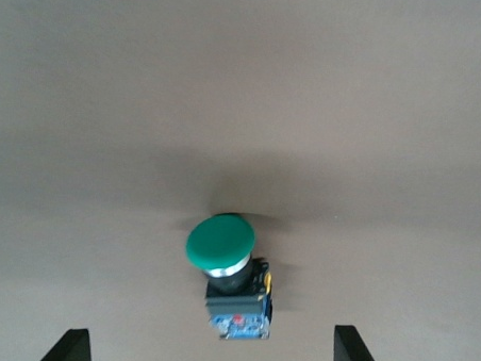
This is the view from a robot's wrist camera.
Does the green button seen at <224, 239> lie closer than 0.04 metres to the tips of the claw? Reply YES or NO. NO
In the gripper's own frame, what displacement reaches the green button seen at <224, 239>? right: 0.001 metres, then up: 0.024 metres, then forward: 0.065 metres
